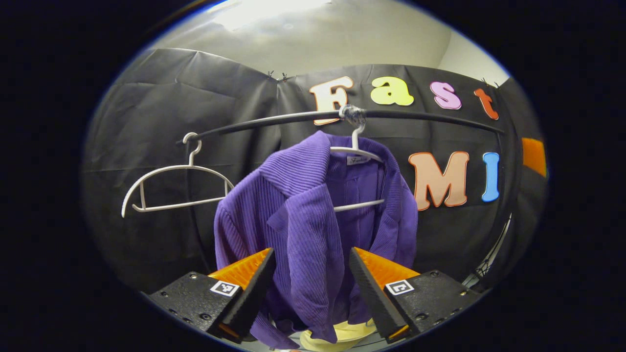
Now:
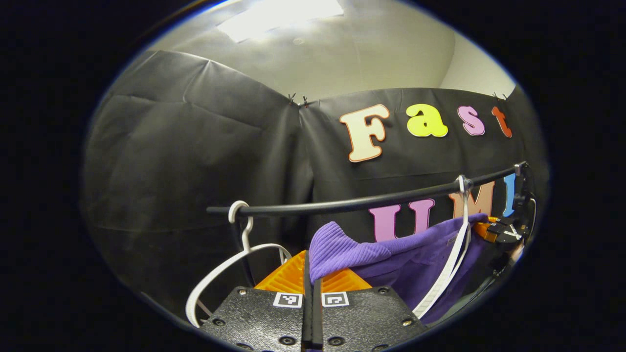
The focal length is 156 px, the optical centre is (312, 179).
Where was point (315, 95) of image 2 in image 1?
[296, 72]
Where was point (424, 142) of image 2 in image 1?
[386, 109]
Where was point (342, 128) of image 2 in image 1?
[311, 97]
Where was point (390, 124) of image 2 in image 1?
[354, 93]
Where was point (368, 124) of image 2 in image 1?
[332, 93]
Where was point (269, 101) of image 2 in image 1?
[246, 77]
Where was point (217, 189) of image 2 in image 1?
hidden
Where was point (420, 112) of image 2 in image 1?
[386, 84]
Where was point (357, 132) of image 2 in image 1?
[322, 100]
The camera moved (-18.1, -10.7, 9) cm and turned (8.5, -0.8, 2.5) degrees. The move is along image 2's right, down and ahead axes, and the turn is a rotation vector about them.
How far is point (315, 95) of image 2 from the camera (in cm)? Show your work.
Match in image 1: (296, 72)
Lens distortion: too large to triangulate
Depth by eye: about 95.9 cm
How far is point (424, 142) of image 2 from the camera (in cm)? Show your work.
Match in image 1: (386, 109)
Lens distortion: too large to triangulate
Depth by eye: about 59.0 cm
